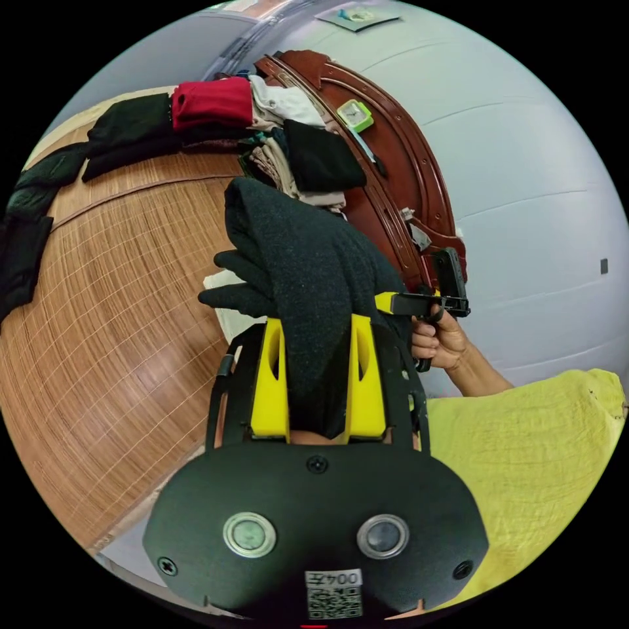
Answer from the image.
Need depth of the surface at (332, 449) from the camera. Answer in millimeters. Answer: 50 mm
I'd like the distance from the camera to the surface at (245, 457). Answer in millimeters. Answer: 46 mm
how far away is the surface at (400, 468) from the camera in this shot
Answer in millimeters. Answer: 44 mm
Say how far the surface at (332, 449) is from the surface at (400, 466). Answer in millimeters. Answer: 23 mm
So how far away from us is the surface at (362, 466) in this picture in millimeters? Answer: 46 mm
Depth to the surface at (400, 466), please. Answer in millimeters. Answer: 44 mm
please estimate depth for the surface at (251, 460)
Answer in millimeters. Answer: 46 mm
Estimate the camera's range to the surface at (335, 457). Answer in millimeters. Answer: 48 mm
